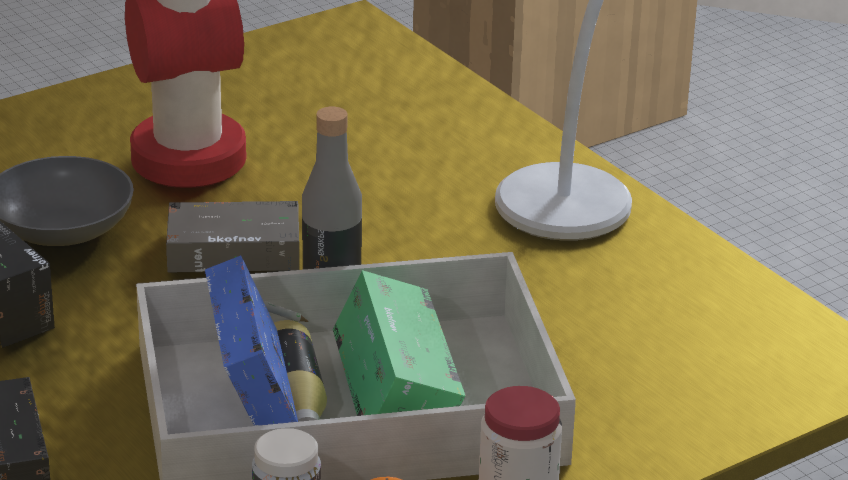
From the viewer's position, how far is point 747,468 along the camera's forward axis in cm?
211.6

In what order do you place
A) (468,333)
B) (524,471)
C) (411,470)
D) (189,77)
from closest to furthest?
(524,471), (411,470), (468,333), (189,77)

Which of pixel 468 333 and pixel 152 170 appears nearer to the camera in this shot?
pixel 468 333

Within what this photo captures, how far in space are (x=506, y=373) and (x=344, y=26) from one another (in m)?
0.80

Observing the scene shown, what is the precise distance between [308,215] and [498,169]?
400 millimetres

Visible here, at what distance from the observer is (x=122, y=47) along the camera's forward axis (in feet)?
14.91

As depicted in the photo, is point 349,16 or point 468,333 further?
point 349,16

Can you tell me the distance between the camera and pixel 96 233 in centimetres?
238.1

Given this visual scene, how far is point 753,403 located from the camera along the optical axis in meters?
2.19

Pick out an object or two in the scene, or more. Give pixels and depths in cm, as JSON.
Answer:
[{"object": "bottle", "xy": [331, 199], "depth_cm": 221.2}, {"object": "bowl", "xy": [63, 199], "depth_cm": 248.0}]

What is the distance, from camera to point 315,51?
9.242ft

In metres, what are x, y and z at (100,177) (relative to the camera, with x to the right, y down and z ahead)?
(-0.357, -0.069, 2.482)

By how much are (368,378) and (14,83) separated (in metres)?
2.46

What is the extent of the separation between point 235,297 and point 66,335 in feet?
0.89

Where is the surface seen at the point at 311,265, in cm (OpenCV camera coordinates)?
(-11.3, 2.6, 225.6)

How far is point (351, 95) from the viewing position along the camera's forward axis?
2.72 meters

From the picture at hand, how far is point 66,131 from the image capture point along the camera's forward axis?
8.618 ft

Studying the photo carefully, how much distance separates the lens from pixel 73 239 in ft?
7.78
